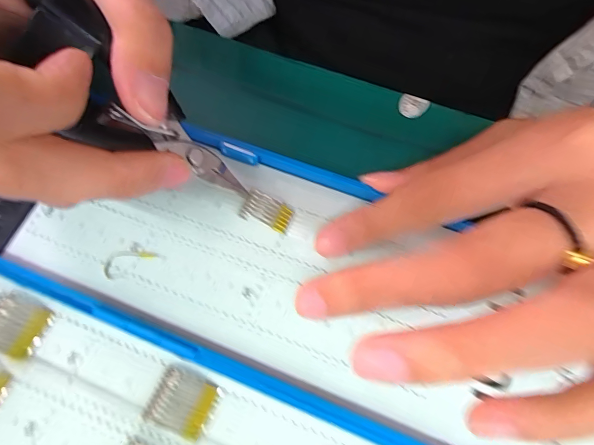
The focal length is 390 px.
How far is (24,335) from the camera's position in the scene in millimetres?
138

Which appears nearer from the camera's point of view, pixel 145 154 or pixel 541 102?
pixel 145 154

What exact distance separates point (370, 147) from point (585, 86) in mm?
149

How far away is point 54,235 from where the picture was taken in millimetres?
157

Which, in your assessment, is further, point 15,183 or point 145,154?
point 145,154

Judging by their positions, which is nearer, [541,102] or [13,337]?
[13,337]

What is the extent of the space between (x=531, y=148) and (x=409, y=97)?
87 mm

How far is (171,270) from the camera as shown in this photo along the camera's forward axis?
6.05 inches

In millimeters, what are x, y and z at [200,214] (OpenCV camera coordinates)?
(-42, -3, 164)

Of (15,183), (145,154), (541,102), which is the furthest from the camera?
(541,102)

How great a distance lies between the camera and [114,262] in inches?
6.05

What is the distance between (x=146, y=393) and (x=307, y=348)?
60 millimetres

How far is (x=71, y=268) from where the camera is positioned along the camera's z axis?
15.2 centimetres

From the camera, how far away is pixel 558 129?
115mm

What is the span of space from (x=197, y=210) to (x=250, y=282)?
4.0 cm

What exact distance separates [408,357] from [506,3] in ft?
0.735

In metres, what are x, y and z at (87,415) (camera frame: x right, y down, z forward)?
(-0.074, 0.068, 0.132)

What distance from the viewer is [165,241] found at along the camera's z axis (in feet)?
0.520

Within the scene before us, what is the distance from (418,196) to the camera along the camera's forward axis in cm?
13.9

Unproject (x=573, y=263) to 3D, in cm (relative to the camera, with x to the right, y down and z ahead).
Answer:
(6.9, 1.0, 10.1)

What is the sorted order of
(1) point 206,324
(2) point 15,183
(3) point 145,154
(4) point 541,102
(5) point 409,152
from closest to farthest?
(2) point 15,183 → (3) point 145,154 → (1) point 206,324 → (5) point 409,152 → (4) point 541,102

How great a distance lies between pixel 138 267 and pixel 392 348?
10.6 centimetres

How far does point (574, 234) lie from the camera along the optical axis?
0.100m
